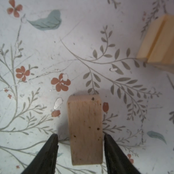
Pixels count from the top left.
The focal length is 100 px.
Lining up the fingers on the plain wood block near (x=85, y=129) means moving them 0 cm right and 2 cm up.
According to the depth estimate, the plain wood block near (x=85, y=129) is 8 cm from the camera.
